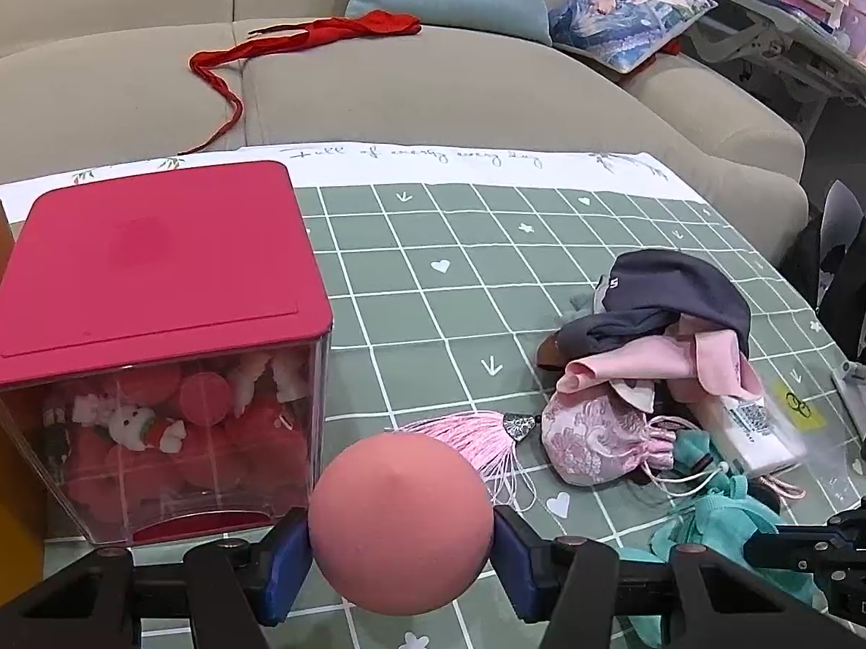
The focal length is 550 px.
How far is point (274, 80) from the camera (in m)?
0.614
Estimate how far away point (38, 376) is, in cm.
13.4
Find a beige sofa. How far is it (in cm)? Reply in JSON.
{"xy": [405, 85], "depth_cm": 64.3}
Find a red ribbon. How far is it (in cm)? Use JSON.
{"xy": [288, 44], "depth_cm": 66.4}
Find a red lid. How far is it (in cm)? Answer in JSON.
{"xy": [150, 282], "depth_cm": 16.4}
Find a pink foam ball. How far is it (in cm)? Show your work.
Location: (401, 523)
Opposite edges: (309, 524), (493, 524)
Apparent span = 493 - 309 = 184 px
Physical span ≈ 4.5 cm
Depth = focal length × physical span / apparent span = 550 × 4.5 / 184 = 13.5 cm
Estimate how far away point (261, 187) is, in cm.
21.1
